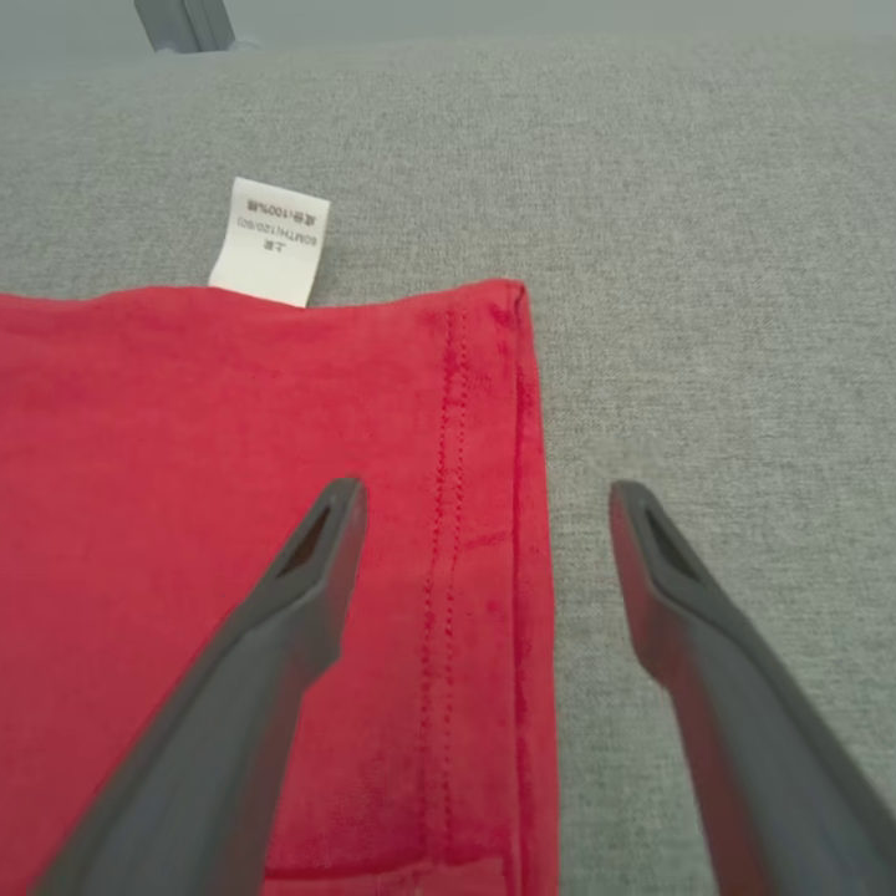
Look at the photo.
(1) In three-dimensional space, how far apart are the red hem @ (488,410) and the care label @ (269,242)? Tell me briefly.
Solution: The estimated distance from the care label @ (269,242) to the red hem @ (488,410) is 78 millimeters.
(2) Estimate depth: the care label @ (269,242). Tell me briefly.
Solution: The distance from the camera to the care label @ (269,242) is 167 millimeters.
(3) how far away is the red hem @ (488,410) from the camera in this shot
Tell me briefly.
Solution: The depth of the red hem @ (488,410) is 148 millimeters.
